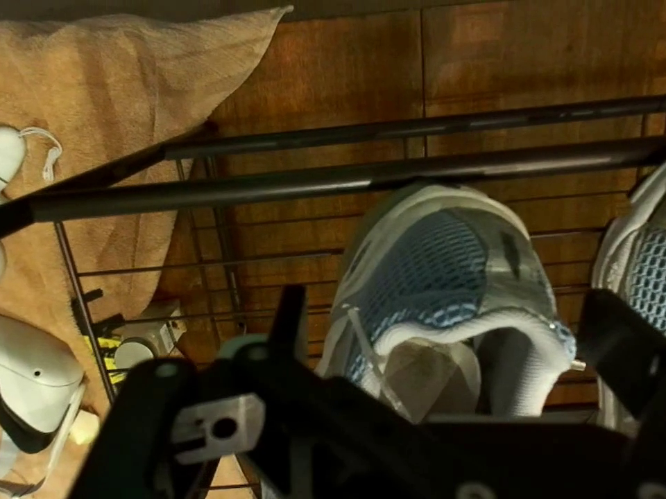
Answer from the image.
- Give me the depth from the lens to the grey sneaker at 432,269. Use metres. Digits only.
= 0.18
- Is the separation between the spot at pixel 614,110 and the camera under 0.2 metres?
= Nope.
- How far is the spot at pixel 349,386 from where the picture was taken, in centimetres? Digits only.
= 10
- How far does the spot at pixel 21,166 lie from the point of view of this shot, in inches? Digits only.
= 22
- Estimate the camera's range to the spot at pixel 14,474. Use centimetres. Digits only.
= 71
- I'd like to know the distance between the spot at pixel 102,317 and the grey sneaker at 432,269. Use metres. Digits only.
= 0.56
